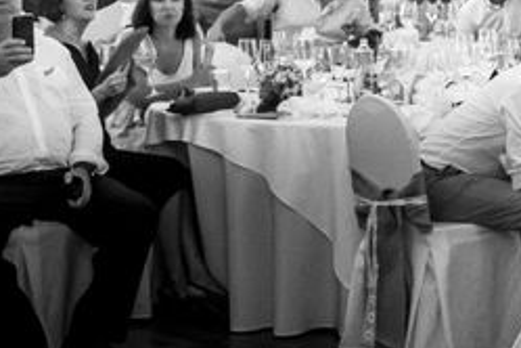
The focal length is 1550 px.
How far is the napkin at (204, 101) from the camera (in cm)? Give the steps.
Edges: (168, 106), (241, 100)
Physical span ≈ 29.1 cm
Span in the image = √((241 − 168)² + (106 − 100)²) = 73 px
Depth = focal length × physical span / span in the image = 1550 × 29.1 / 73 = 617.9 cm
